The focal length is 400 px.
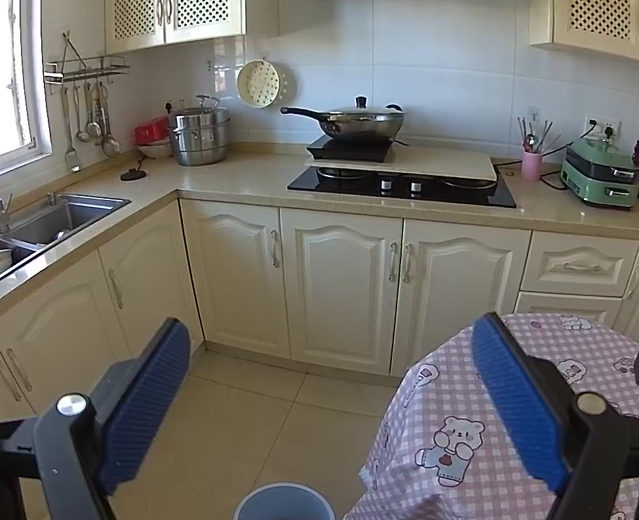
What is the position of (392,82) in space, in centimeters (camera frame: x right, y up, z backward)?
(30.2, 73.1, -153.6)

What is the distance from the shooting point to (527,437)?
0.278 feet

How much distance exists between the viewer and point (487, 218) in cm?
112.0

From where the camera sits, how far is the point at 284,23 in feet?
5.046

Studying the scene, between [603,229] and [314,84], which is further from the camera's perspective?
[314,84]

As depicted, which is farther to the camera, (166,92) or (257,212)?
(166,92)

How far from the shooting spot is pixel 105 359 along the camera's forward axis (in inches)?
43.80

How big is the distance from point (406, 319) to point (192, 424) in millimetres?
894

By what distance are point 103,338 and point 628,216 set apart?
1744 millimetres

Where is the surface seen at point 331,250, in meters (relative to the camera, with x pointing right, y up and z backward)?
(0.039, 0.030, -1.330)

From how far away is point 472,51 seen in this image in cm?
137.9

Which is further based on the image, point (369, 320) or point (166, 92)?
point (166, 92)

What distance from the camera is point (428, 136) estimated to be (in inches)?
63.03

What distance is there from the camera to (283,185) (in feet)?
4.535

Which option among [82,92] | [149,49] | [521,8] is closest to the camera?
[521,8]

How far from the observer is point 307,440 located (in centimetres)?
135.3

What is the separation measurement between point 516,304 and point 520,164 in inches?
25.60

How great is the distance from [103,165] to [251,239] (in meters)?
0.869

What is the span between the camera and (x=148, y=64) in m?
1.752

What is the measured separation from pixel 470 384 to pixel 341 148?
950mm

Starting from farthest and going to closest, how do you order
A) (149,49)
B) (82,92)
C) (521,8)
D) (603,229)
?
(149,49) > (82,92) > (521,8) > (603,229)

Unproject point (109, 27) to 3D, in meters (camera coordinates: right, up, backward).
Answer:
(-0.985, 1.033, -1.446)

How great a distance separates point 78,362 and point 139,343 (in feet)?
0.976
